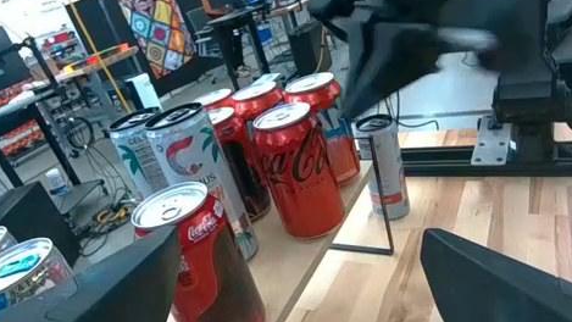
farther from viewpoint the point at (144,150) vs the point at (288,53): point at (288,53)
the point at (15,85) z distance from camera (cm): 289
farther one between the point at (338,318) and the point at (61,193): point at (61,193)
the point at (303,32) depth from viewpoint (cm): 435
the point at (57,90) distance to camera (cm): 300
